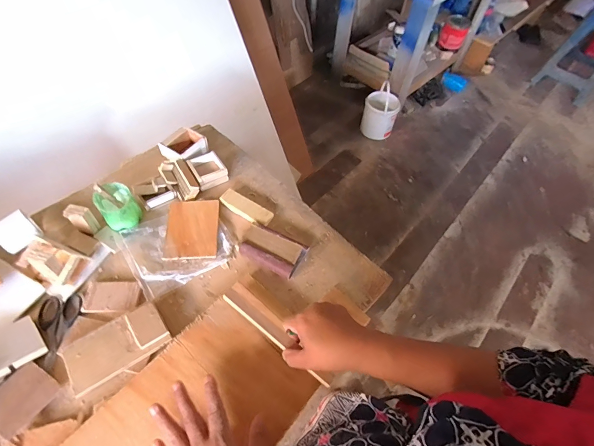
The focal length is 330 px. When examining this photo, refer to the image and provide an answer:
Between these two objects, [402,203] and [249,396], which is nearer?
[249,396]

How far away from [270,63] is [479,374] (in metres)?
1.37

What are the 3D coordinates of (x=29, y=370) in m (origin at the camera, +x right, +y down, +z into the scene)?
(-0.350, 0.192, 0.433)

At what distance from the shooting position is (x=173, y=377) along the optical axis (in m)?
0.45

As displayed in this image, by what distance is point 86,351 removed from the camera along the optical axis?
44.6cm

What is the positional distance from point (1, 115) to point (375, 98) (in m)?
1.57

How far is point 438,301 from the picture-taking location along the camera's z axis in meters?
1.34

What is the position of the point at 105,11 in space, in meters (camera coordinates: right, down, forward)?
(-0.509, -0.564, 0.882)

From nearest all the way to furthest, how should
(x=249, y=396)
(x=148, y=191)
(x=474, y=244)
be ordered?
1. (x=249, y=396)
2. (x=148, y=191)
3. (x=474, y=244)

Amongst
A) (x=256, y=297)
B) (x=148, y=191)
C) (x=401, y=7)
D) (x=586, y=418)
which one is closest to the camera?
(x=586, y=418)

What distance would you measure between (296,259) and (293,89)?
190.7 centimetres

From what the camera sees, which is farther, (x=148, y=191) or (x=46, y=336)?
(x=148, y=191)

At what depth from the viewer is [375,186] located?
5.466 ft

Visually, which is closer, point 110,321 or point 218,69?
point 110,321

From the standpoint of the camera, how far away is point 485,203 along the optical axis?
165.1 centimetres

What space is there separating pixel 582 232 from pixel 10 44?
89.72 inches

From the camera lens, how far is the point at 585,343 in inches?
50.08

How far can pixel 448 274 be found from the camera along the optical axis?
141.4 cm

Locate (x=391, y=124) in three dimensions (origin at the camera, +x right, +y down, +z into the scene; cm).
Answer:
(53.0, -55.0, 185.6)

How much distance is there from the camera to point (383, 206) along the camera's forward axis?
162.5 cm

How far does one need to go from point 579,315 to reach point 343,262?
4.432 feet

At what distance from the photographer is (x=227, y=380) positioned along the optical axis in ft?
1.47

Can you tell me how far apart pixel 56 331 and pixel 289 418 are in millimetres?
347
